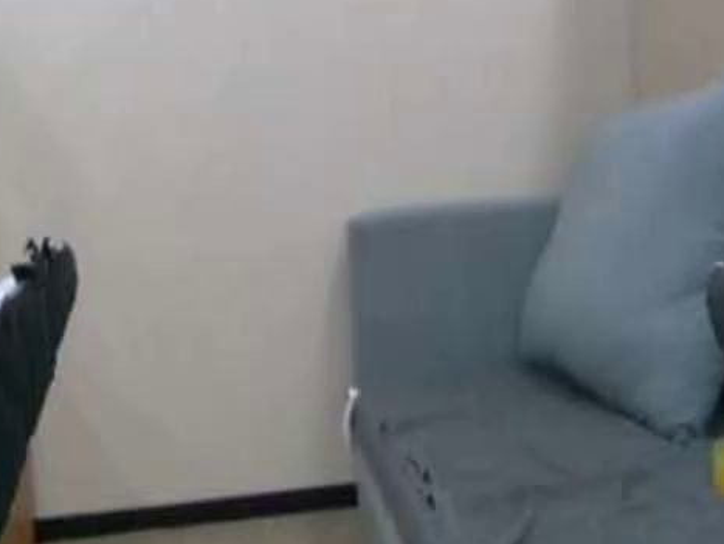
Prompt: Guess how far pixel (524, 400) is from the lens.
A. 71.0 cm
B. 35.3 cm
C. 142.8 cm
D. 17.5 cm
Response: C

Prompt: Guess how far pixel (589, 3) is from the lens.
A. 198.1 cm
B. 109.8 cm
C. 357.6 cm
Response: A

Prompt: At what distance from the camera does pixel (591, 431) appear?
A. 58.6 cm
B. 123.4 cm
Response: B

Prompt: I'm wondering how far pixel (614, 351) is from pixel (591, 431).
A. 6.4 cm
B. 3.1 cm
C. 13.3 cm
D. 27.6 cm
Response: C

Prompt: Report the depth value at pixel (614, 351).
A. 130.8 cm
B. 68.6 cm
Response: A

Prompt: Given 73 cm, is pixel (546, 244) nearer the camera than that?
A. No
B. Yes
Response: A

